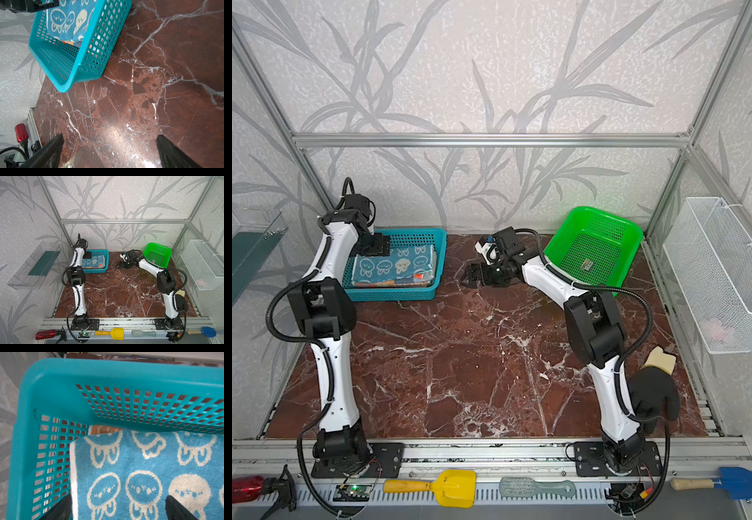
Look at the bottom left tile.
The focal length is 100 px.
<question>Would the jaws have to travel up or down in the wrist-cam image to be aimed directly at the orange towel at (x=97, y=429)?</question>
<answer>up</answer>
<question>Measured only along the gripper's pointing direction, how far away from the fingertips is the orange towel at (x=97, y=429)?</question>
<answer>0.106 metres</answer>
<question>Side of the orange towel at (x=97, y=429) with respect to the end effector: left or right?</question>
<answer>left</answer>
